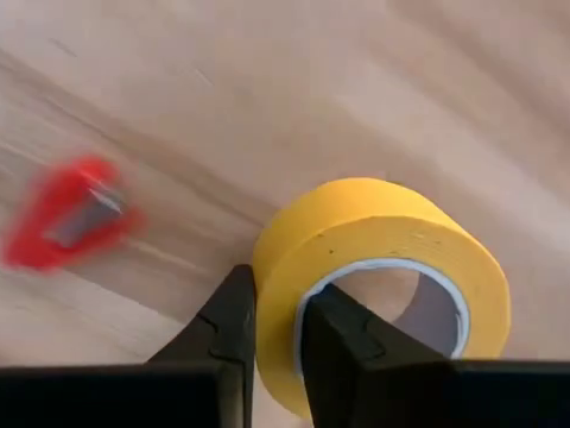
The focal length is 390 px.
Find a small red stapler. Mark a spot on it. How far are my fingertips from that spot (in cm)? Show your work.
Where the fingertips would meet: pixel (278, 280), depth ≈ 10.9 cm
Small red stapler: pixel (68, 226), depth ≈ 12.5 cm
Forward = object depth − fingertip depth = 12.5 − 10.9 = 1.6 cm
Right of the fingertips ≈ -6.7 cm
Down from the fingertips ≈ -1.5 cm
Total distance = √(forward² + right² + down²) = √(1.6² + (-6.7)² + (-1.5)²) = 7.0 cm
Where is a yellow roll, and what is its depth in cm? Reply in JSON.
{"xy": [375, 226], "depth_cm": 8.0}
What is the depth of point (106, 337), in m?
0.142
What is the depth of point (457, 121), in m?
0.121
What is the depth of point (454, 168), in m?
0.126
